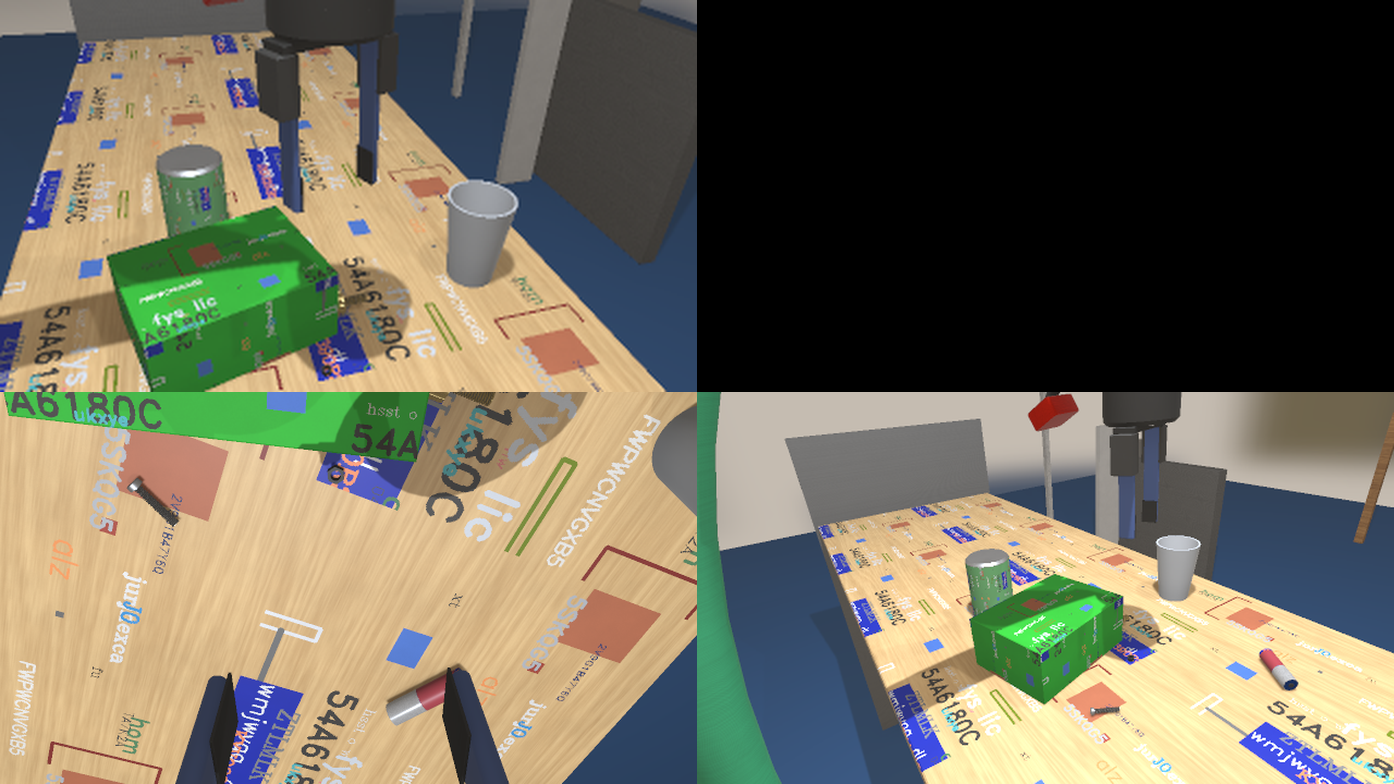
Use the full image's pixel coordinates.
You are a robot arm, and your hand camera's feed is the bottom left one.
(1) Give me the in-plane correction for aiming the gripper at the nut at (335,480). (in inches)
Solution: 0.0 in left and 0.2 in up
(2) Does the bolt at (153,502) appear on the right-hand side relative to the gripper?
A) No
B) Yes
Solution: A
(3) As viewed from the wrist camera, by how much is the battery at (417,700) above or below the gripper's line?
A) 6.5 in up
B) 6.5 in down
Solution: B
(4) From the camera, how far is the nut at (335,480)?
A) 28.1 in
B) 12.8 in
C) 61.6 in
D) 5.8 in
Solution: B
(5) Which way should the end effector shift to line up with the battery at (417,700), left or right?
A) right
B) left
Solution: A
